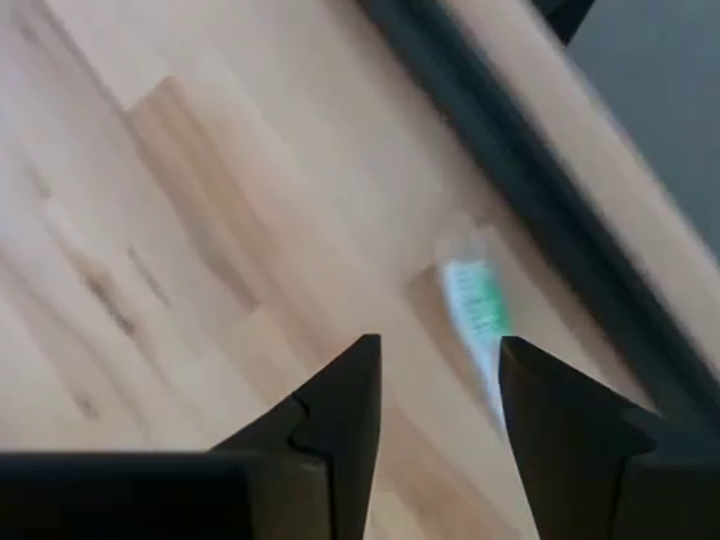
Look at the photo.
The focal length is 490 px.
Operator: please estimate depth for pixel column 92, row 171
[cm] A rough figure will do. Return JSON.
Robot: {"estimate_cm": 20}
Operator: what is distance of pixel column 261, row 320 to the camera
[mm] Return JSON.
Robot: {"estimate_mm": 191}
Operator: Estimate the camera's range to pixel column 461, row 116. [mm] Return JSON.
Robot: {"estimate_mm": 168}
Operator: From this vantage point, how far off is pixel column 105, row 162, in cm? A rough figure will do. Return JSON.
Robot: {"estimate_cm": 20}
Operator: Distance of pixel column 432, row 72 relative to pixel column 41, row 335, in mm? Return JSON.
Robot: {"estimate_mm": 189}
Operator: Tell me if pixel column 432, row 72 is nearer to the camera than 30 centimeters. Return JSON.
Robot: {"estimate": true}
